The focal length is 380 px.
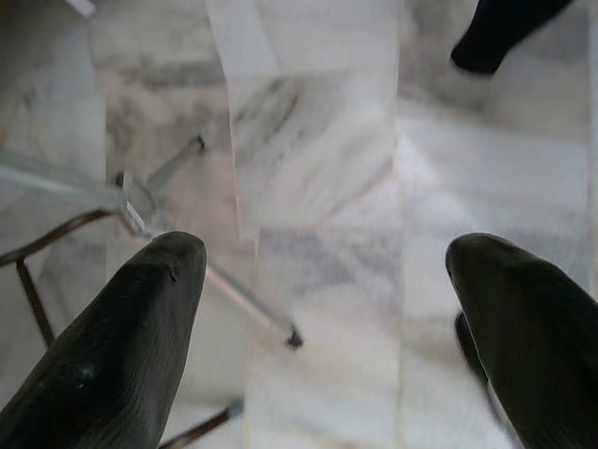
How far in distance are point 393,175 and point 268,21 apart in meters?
0.435

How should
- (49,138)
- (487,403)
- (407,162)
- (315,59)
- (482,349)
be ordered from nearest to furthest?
1. (482,349)
2. (487,403)
3. (407,162)
4. (315,59)
5. (49,138)

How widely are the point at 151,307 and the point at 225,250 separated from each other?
0.681m

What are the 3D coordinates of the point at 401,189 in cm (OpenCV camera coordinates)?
(17.3, -6.2, 67.1)

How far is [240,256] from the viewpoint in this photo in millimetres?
723

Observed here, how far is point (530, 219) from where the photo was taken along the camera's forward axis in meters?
0.613

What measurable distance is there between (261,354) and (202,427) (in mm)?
145

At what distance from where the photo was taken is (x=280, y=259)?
2.304 feet

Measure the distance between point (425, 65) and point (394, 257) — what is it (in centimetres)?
35.8

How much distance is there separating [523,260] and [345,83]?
71.9cm

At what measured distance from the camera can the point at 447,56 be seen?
2.274 ft

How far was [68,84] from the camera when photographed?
0.899 meters

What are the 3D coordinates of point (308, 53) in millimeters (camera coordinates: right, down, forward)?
(13, -346, 775)

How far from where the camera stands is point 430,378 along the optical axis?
610 mm

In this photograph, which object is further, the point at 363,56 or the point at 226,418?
the point at 363,56

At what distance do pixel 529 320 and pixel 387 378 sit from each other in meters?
0.611

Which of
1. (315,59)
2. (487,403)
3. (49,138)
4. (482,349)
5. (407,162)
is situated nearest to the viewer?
(482,349)

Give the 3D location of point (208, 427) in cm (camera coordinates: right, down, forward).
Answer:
(-15.3, 33.1, 62.3)

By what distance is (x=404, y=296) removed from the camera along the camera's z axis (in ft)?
2.098

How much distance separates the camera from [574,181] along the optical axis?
0.609 m

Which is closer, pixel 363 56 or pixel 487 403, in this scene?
pixel 487 403

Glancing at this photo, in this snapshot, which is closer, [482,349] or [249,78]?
[482,349]

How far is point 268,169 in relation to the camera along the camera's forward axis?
74.3cm
